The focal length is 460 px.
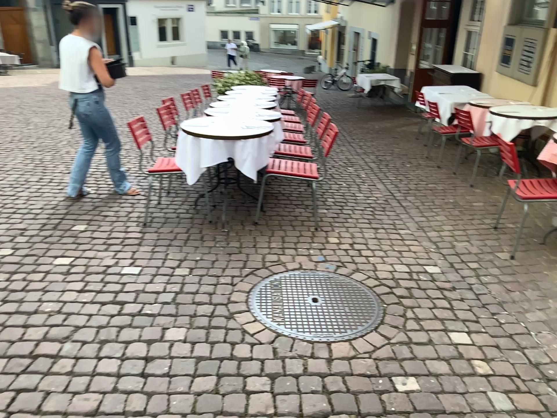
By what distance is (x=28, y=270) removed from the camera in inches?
108

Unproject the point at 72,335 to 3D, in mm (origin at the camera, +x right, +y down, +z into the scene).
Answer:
(-937, 584, 2150)

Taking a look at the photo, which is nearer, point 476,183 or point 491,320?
point 491,320

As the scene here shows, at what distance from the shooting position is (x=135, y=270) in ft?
9.16

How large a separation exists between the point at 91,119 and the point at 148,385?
275cm

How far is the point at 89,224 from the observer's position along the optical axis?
3.48 metres

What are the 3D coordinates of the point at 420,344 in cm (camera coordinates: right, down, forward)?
(69, 64, 219)

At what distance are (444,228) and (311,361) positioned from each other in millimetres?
2077

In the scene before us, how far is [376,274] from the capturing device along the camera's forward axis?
2.88 m

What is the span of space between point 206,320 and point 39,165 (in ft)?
11.5

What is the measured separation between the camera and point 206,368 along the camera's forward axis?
198cm

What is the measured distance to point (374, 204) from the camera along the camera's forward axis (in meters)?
4.23

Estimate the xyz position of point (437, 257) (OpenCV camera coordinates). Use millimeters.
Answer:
(1113, 324, 3152)

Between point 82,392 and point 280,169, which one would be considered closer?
point 82,392

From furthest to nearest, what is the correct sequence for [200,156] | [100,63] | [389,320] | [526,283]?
[100,63], [200,156], [526,283], [389,320]

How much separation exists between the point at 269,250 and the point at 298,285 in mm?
534

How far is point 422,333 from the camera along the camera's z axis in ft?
7.48

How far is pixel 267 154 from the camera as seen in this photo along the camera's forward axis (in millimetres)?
3543

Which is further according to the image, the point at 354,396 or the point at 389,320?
the point at 389,320

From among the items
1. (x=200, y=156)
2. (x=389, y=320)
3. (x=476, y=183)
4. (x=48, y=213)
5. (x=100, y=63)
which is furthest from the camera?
(x=476, y=183)

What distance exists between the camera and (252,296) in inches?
101

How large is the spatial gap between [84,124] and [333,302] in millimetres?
2746

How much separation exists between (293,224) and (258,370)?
1.82 meters
